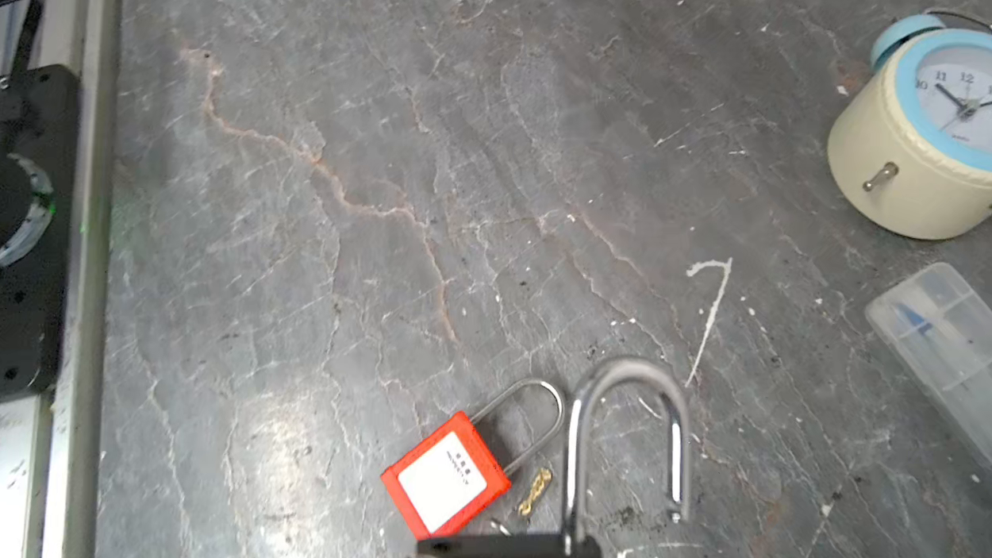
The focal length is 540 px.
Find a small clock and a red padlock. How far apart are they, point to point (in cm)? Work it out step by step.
Small clock: pixel (955, 128), depth ≈ 24.1 cm
Red padlock: pixel (447, 479), depth ≈ 23.4 cm
Difference across the image ≈ 27.1 cm
Depth difference = 24.1 − 23.4 = 0.7 cm
Total distance = √(difference across the image² + depth difference²) = √(27.1² + 0.7²) = 27.1 cm
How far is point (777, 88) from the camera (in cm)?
31.5
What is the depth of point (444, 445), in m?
0.24
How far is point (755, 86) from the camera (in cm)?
31.7
